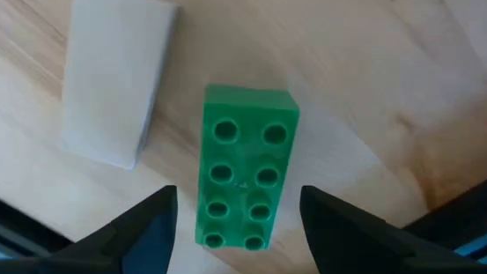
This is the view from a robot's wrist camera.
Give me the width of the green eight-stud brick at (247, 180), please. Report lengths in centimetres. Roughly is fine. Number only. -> 3
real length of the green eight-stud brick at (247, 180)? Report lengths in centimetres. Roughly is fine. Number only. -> 6
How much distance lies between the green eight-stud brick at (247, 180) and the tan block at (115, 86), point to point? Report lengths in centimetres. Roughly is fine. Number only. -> 5
